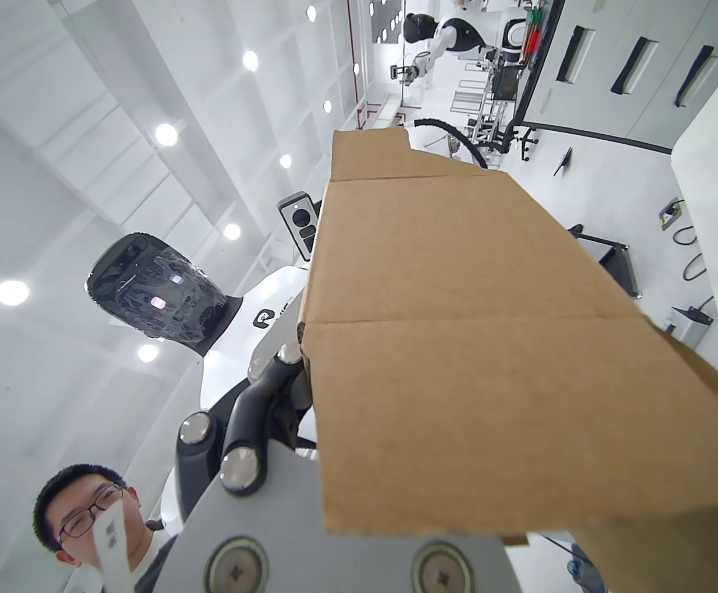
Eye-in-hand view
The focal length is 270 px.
Input: Which is further off, point (427, 511) or point (198, 154)? Answer in a sentence.
Output: The more distant is point (198, 154).
Input: Tell me the distance between the camera and point (91, 134). Tell me briefly.
Output: Roughly 9.6 feet.
Input: Need depth of point (214, 212) from the camera. Answer in a sentence.
Output: The depth is 14.5 feet.
Input: Find the distance between point (212, 261) and the camera. Tell me briefly.
Output: 14.6 feet from the camera.
Input: Report the depth value at point (474, 36). Tell me briefly.
Output: Close to 5.7 feet.
Input: What is the direct line distance between point (198, 154) and point (427, 511)? Answer in a sentence.
Output: That's roughly 16.8 feet.
Input: How far is point (85, 336) from where the picture was taken? Tell me briefly.
Output: Looks like 11.0 feet.
